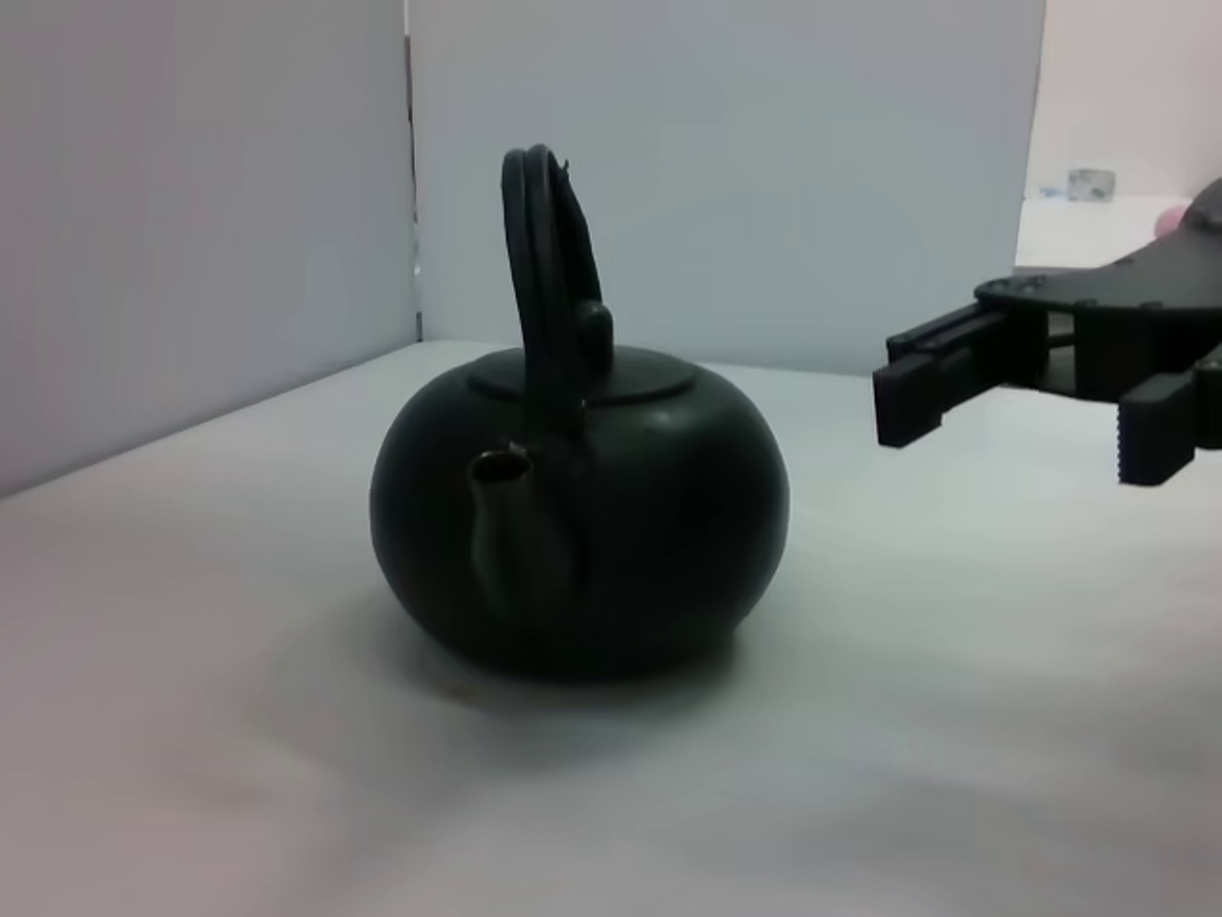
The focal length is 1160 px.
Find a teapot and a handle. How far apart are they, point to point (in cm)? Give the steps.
Teapot: pixel (579, 495), depth ≈ 31.8 cm
Handle: pixel (562, 314), depth ≈ 33.3 cm
Gap in the image plane ≈ 5.2 cm
Depth gap = 33.3 − 31.8 = 1.5 cm
Total distance = √(gap in the image plane² + depth gap²) = √(5.2² + 1.5²) = 5.4 cm
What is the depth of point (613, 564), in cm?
32.1
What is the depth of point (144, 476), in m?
0.55
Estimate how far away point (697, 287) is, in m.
0.77
